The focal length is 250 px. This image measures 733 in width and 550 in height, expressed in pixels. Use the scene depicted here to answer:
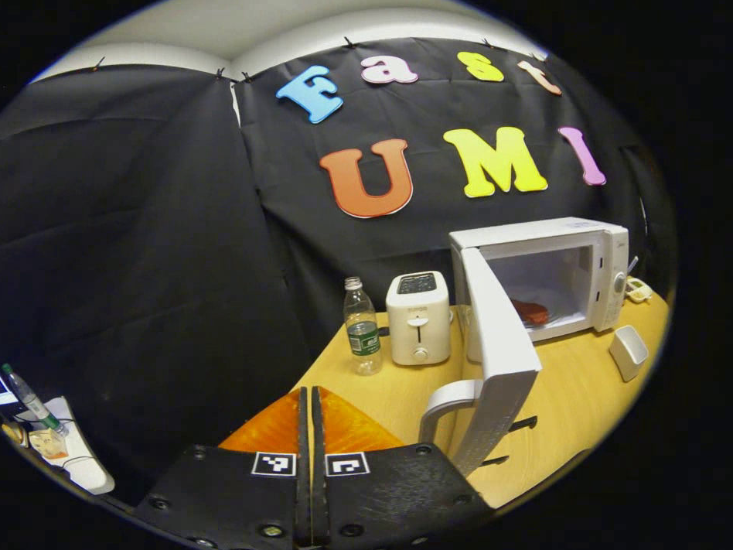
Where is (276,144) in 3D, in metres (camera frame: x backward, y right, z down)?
(-0.730, -0.294, -0.539)

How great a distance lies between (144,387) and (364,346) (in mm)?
594

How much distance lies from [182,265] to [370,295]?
1.961 ft

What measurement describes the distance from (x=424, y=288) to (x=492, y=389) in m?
0.390

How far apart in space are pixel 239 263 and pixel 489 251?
2.169ft

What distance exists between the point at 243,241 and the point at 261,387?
56.2 centimetres

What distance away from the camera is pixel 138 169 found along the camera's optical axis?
0.391 metres

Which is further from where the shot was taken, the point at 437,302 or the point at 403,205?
the point at 403,205

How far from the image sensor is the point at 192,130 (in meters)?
0.512

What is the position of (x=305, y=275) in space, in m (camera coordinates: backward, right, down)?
(-0.844, -0.214, 0.000)

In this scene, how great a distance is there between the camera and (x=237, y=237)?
0.670 meters

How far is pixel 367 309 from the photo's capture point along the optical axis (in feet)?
1.432

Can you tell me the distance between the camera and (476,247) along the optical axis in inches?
15.42

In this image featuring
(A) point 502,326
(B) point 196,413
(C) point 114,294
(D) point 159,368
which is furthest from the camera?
(B) point 196,413

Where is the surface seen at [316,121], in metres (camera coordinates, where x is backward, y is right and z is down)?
(-0.727, -0.145, -0.635)

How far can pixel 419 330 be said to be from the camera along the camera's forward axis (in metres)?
0.439

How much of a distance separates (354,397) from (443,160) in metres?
0.813

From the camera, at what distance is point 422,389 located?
39.8 centimetres

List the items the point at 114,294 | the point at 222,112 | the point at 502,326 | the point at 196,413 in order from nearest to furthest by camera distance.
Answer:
the point at 502,326 < the point at 114,294 < the point at 196,413 < the point at 222,112

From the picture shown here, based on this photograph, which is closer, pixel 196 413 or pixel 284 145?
pixel 196 413

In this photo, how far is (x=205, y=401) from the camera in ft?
1.738

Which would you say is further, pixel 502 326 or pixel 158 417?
pixel 158 417

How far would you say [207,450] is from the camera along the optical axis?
51 mm
